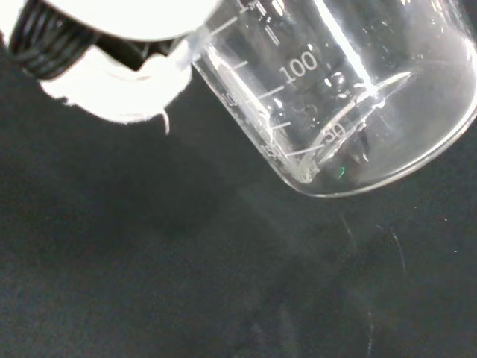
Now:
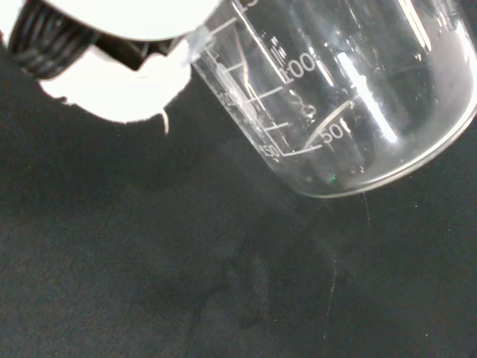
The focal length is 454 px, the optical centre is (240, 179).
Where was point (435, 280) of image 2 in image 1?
out of view
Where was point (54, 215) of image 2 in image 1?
[70, 266]
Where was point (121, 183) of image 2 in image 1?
[138, 232]
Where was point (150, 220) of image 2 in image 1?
[168, 270]
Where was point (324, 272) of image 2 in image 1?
[359, 326]
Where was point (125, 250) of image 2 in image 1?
[142, 303]
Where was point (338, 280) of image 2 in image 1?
[376, 336]
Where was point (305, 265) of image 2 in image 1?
[337, 318]
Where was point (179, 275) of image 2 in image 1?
[200, 330]
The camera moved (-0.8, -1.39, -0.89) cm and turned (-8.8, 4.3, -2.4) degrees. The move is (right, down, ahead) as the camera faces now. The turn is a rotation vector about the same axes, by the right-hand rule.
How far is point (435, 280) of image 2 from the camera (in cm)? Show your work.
Same point in image 1: out of view, so can't triangulate
Depth ≈ 35.0 cm
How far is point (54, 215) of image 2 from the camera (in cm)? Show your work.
Same point in image 1: (70, 266)
Lens distortion: small
Corrected for the turn = (70, 266) rotated by (8.8, -4.3, 2.4) degrees = (31, 189)
Shift in y = 189 - 215 = -26 px
Pixels from centre = 189 - 179 = 10 px
Depth = (focal length · move down - pixels from centre · move ahead) / shift = (454 · (-1.39) - 10 · (-0.89)) / (-26) = (-631.06 - (-8.9)) / (-26) = -622.16 / (-26) = 23.9 cm
